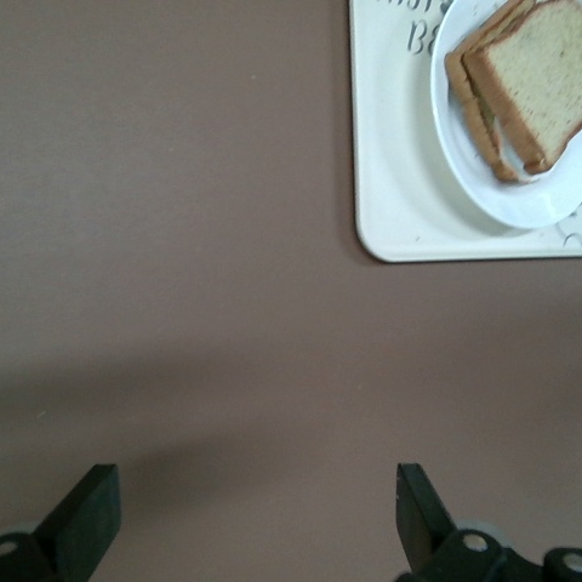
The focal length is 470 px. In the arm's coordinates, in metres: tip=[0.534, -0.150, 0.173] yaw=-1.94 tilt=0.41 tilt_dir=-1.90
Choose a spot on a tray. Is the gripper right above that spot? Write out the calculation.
Tray: pixel (415, 215)
Spot straight below the gripper: (172, 371)
Offset right in the picture ≈ 0.213 m
Offset up in the picture ≈ 0.112 m
Picture right, in the arm's axes = (cos(yaw), sin(yaw)) = (cos(-1.94), sin(-1.94)) = (-0.361, -0.933)
Picture up, in the arm's axes = (-sin(yaw), cos(yaw)) = (0.933, -0.361)
Move = offset right · picture right + offset up · picture up = 0.213 · (-0.361, -0.933) + 0.112 · (0.933, -0.361) = (0.028, -0.239) m
Target = tip + move = (0.534, -0.150) + (0.028, -0.239) = (0.562, -0.389) m
Distance to move = √(0.028² + (-0.239)²) = 0.241 m
Lined up (within 0.02 m)? 0.241 ≥ 0.02, so no
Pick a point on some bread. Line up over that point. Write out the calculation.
Bread: pixel (540, 75)
Spot straight below the gripper: (172, 371)
Offset right in the picture ≈ 0.300 m
Offset up in the picture ≈ 0.223 m
Picture right, in the arm's axes = (cos(yaw), sin(yaw)) = (cos(-1.94), sin(-1.94)) = (-0.361, -0.933)
Picture up, in the arm's axes = (-sin(yaw), cos(yaw)) = (0.933, -0.361)
Move = offset right · picture right + offset up · picture up = 0.300 · (-0.361, -0.933) + 0.223 · (0.933, -0.361) = (0.100, -0.360) m
Target = tip + move = (0.534, -0.150) + (0.100, -0.360) = (0.634, -0.510) m
Distance to move = √(0.100² + (-0.360)²) = 0.374 m
Lined up before the move (within 0.02 m)? 0.374 ≥ 0.02, so no
